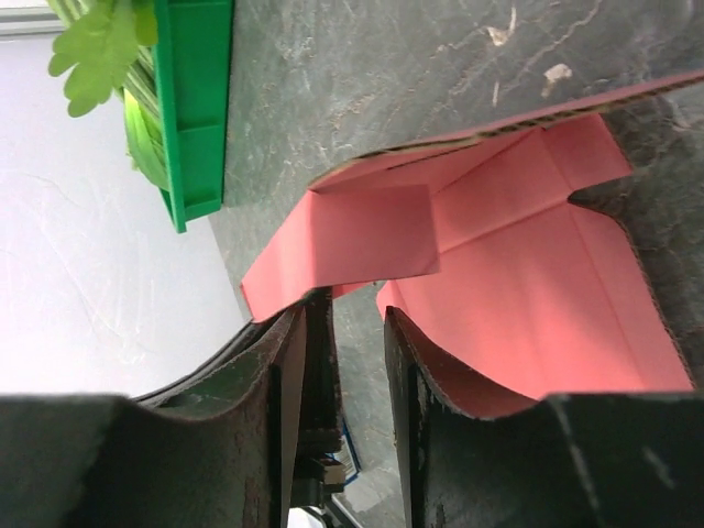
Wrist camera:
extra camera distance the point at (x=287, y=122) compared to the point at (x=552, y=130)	16.7 centimetres
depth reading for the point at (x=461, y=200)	17.1 centimetres
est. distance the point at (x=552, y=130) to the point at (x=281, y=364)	10.5 centimetres
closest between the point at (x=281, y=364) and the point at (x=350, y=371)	The point at (x=281, y=364)
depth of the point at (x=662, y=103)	10.4 centimetres
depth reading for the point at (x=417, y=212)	11.5 centimetres
